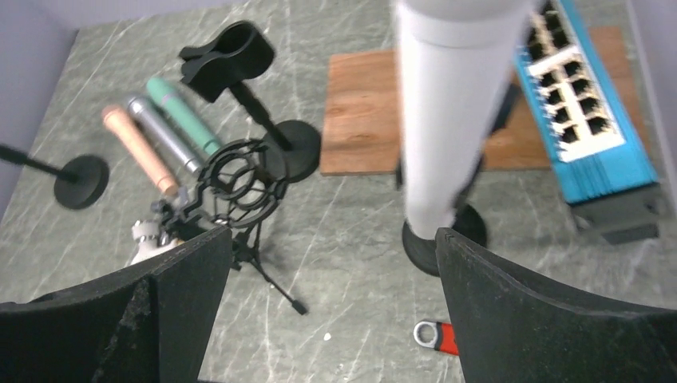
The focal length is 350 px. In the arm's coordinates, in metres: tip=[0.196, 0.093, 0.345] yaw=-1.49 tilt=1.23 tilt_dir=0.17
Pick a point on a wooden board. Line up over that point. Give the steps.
Wooden board: pixel (360, 132)
Going straight down, the gripper lands at: (403, 289)
Gap right in the picture ≈ -0.052 m
Gap up in the picture ≈ 0.237 m
Picture right, in the arm's axes = (cos(yaw), sin(yaw)) = (cos(-1.49), sin(-1.49)) = (0.081, -0.997)
Picture up, in the arm's axes = (-sin(yaw), cos(yaw)) = (0.997, 0.081)
Move = gap right × picture right + gap up × picture up = -0.052 × (0.081, -0.997) + 0.237 × (0.997, 0.081) = (0.232, 0.071) m
New position = tip + move = (0.196, 0.093) + (0.232, 0.071) = (0.428, 0.164) m
Length of the move = √(0.232² + 0.071²) = 0.243 m
Lined up to begin with (within 0.02 m)? 0.243 ≥ 0.02, so no
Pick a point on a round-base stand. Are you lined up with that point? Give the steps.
Round-base stand: pixel (469, 225)
Going straight down, the gripper lands at: (403, 289)
Gap right in the picture ≈ 0.091 m
Gap up in the picture ≈ 0.078 m
Picture right, in the arm's axes = (cos(yaw), sin(yaw)) = (cos(-1.49), sin(-1.49)) = (0.081, -0.997)
Picture up, in the arm's axes = (-sin(yaw), cos(yaw)) = (0.997, 0.081)
Move = gap right × picture right + gap up × picture up = 0.091 × (0.081, -0.997) + 0.078 × (0.997, 0.081) = (0.085, -0.084) m
New position = tip + move = (0.196, 0.093) + (0.085, -0.084) = (0.281, 0.009) m
Length of the move = √(0.085² + (-0.084)²) = 0.120 m
Lined up (within 0.02 m)? 0.120 ≥ 0.02, so no
